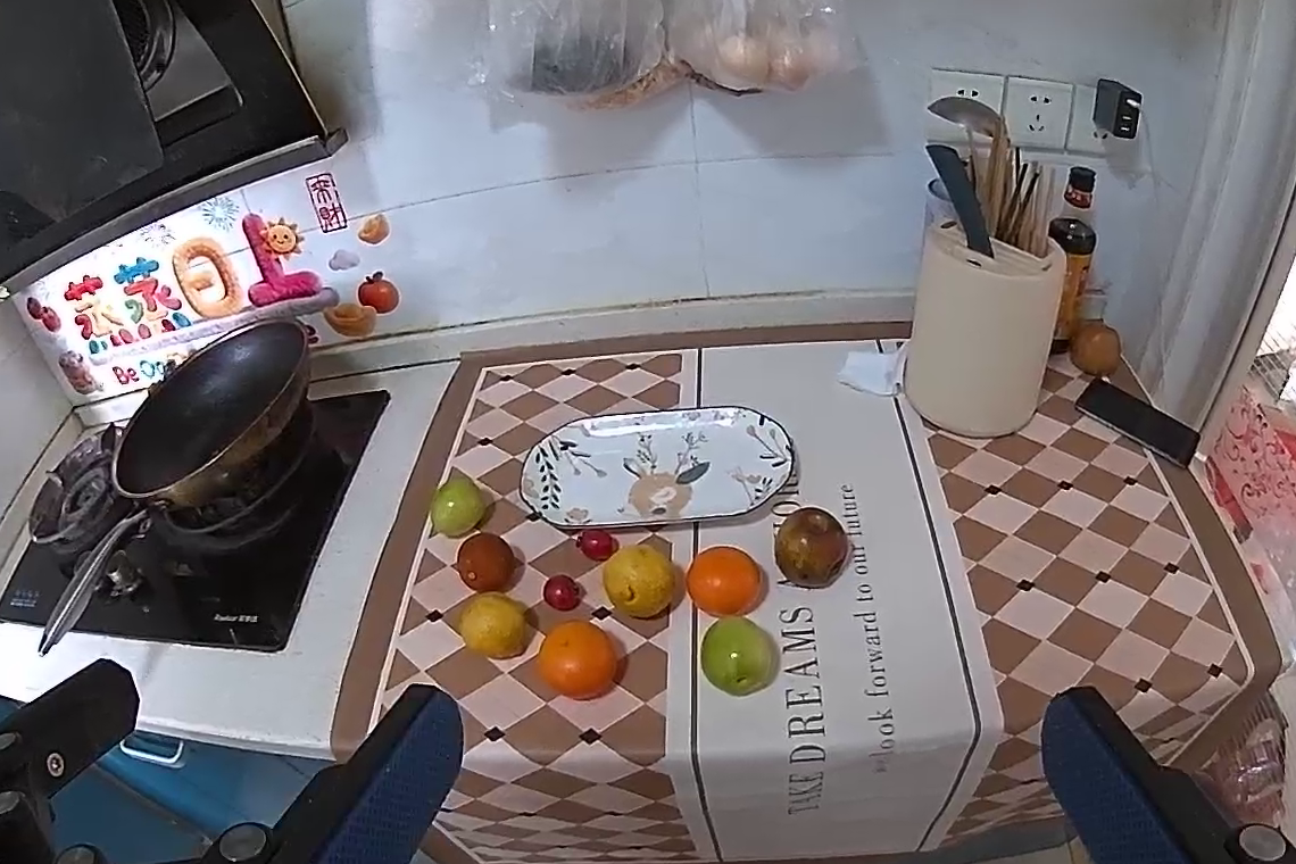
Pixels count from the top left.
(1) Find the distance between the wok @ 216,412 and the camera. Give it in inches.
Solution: The depth is 28.6in.
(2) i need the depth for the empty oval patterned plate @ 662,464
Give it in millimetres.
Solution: 727mm or so.
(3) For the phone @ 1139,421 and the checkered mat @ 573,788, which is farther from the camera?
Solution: Probably the phone.
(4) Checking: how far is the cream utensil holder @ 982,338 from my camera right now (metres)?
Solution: 0.658m.
